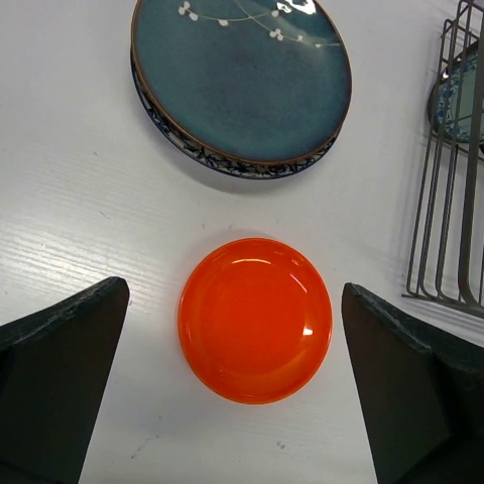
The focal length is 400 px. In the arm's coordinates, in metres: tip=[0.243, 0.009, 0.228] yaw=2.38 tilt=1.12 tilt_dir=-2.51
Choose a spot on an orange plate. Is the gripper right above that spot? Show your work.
Orange plate: at (255, 318)
Where the gripper would land: (160, 310)
Error right in the picture ≈ 0.087 m
Error up in the picture ≈ -0.006 m
Picture right, in the arm's axes = (cos(yaw), sin(yaw)) = (cos(2.38), sin(2.38)) = (-0.724, 0.690)
Picture up, in the arm's axes = (-sin(yaw), cos(yaw)) = (-0.690, -0.724)
Move = error right * picture right + error up * picture up = 0.087 * (-0.724, 0.690) + (-0.006) * (-0.690, -0.724) = (-0.059, 0.064) m
Goal = tip + move = (0.243, 0.009) + (-0.059, 0.064) = (0.184, 0.073) m
Length of the move = sqrt((-0.059)^2 + 0.064^2) = 0.087 m
Lined up (within 0.02 m)? 0.087 >= 0.02, so no
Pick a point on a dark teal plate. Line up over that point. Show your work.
Dark teal plate: at (249, 76)
Where the gripper would land: (160, 310)
Error right in the picture ≈ 0.068 m
Error up in the picture ≈ 0.221 m
Picture right, in the arm's axes = (cos(yaw), sin(yaw)) = (cos(2.38), sin(2.38)) = (-0.724, 0.690)
Picture up, in the arm's axes = (-sin(yaw), cos(yaw)) = (-0.690, -0.724)
Move = error right * picture right + error up * picture up = 0.068 * (-0.724, 0.690) + 0.221 * (-0.690, -0.724) = (-0.202, -0.113) m
Goal = tip + move = (0.243, 0.009) + (-0.202, -0.113) = (0.041, -0.104) m
Length of the move = sqrt((-0.202)^2 + (-0.113)^2) = 0.231 m
Lined up already (within 0.02 m)? 0.231 >= 0.02, so no
